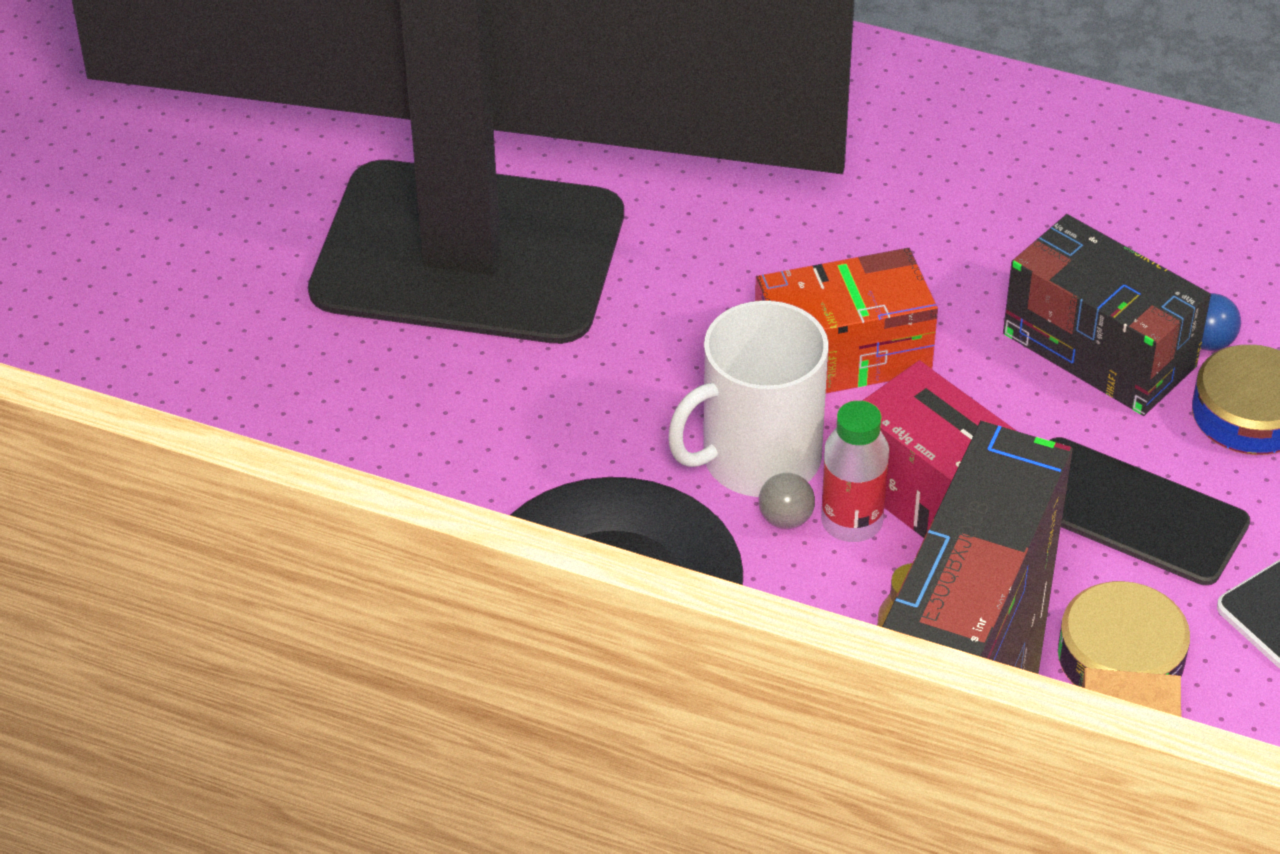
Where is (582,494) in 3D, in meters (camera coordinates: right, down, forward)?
(-0.040, 0.047, 2.008)

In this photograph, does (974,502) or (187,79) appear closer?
(974,502)

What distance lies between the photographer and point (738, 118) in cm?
203.9

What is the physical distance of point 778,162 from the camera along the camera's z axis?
206.2 cm

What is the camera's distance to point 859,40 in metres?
2.369

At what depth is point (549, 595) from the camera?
1.266 meters

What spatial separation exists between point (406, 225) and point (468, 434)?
0.219m

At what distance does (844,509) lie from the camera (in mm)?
1971

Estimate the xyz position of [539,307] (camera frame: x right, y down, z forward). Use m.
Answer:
(-0.075, -0.090, 2.143)

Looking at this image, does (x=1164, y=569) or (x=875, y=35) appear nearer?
(x=1164, y=569)

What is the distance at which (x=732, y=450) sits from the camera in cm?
199.9

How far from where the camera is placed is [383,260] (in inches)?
85.79

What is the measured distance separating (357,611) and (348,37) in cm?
81.5

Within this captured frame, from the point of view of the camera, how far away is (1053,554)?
1710 mm

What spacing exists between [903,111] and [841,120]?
297 mm

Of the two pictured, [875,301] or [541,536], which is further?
[875,301]

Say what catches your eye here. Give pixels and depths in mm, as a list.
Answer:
- phone (1150, 516): 1998 mm
- ball (786, 500): 1975 mm

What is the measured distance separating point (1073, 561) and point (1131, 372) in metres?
0.161
